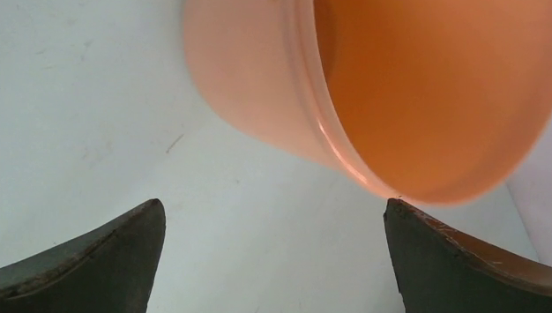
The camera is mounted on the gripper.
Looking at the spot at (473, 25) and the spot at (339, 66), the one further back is the spot at (339, 66).
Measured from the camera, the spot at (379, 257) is 57.3 cm away.
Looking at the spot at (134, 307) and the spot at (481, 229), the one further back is the spot at (481, 229).
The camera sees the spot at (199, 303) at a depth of 43.5 cm.
